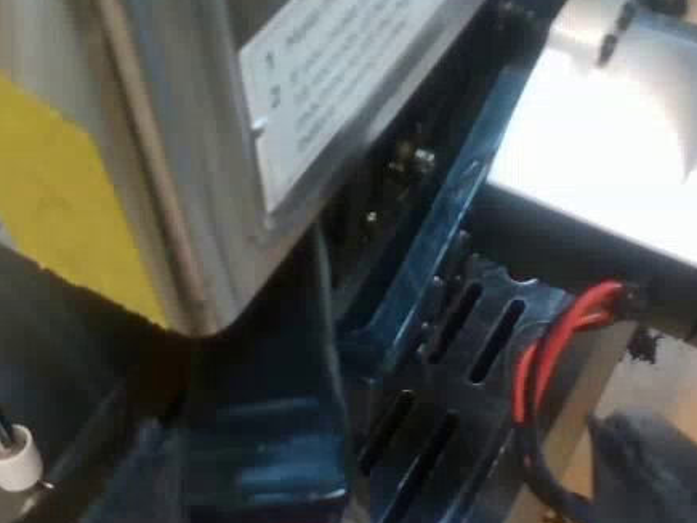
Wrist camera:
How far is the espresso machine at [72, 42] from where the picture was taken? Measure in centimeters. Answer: 8.9
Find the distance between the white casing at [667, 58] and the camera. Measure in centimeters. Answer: 19.7
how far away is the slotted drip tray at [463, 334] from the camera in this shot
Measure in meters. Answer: 0.321
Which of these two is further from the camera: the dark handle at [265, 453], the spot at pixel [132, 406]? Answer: spot at pixel [132, 406]
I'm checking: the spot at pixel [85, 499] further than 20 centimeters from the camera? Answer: no
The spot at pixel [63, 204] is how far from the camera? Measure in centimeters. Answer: 11.1
